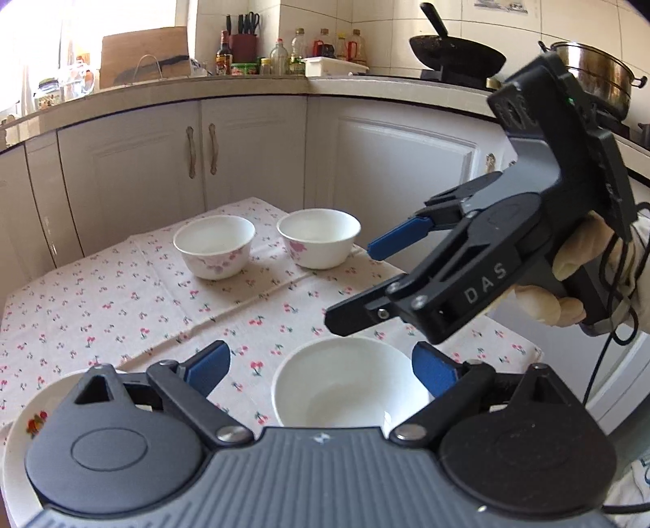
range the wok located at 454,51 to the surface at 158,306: 35 inches.
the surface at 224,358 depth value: 5 inches.
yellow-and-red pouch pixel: Can't see any yellow-and-red pouch.
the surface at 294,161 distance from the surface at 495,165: 25 inches.
